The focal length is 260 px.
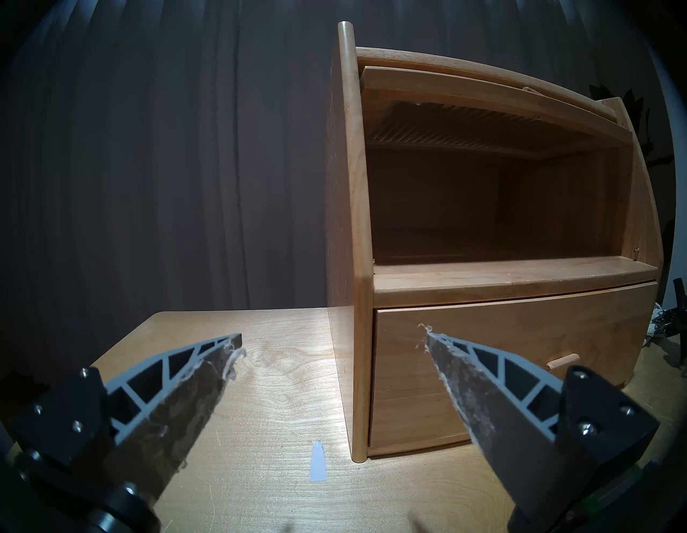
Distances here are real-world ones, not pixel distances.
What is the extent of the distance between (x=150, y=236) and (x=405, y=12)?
4.667 feet

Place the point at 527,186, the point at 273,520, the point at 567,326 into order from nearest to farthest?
the point at 273,520
the point at 567,326
the point at 527,186

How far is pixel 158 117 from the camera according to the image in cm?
89.3

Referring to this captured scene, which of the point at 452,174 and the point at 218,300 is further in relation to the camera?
the point at 218,300

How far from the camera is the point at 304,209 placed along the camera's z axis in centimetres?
105.2

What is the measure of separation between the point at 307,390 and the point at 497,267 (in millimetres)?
261

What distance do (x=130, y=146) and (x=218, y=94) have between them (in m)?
0.41

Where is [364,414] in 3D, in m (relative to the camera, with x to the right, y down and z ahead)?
(0.021, 0.124, 0.208)

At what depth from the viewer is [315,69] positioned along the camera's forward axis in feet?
3.08

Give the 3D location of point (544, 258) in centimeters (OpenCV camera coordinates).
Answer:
(23.4, -0.8, 27.4)

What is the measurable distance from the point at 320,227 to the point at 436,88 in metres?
0.89

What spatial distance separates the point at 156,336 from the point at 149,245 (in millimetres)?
750

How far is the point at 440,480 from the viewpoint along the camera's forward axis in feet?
0.65

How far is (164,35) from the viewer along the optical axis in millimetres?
811

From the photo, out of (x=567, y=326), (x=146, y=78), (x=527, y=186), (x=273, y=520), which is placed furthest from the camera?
(x=146, y=78)

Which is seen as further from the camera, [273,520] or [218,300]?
[218,300]

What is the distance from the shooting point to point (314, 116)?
979 millimetres

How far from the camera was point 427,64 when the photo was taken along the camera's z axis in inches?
8.71

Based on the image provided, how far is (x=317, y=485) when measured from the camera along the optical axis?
0.20 meters

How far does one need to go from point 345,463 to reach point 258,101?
113.1 cm

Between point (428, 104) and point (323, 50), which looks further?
point (323, 50)

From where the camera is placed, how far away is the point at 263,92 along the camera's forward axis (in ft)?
3.07

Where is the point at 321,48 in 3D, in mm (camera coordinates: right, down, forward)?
(-71, -853, 922)
